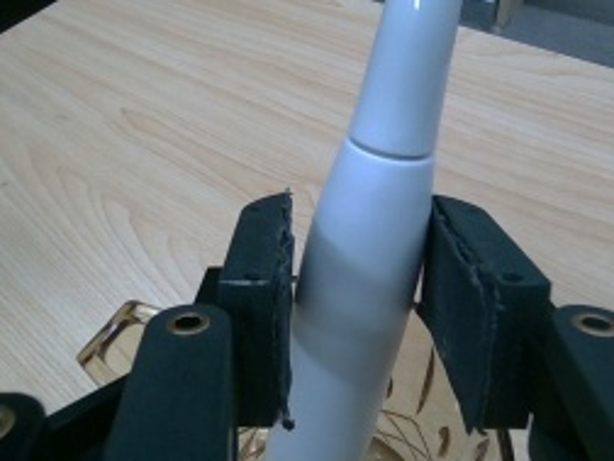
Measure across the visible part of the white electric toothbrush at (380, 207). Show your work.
Actual span ~ 1.9 cm
Edge pixels: (320, 195), (427, 217)
Apparent span = sqrt((427 - 320)**2 + (217 - 195)**2) = 109 px
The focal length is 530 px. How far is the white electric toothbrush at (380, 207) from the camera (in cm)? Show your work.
Distance from the camera = focal length * actual span / apparent span = 530 * 1.9 / 109 = 9.2 cm
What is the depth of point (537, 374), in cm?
7.3
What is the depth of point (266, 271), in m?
0.075
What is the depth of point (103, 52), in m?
0.378
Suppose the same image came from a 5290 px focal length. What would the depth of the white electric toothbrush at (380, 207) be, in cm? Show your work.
Distance from the camera = focal length * actual span / apparent span = 5290 * 1.9 / 109 = 92.2 cm
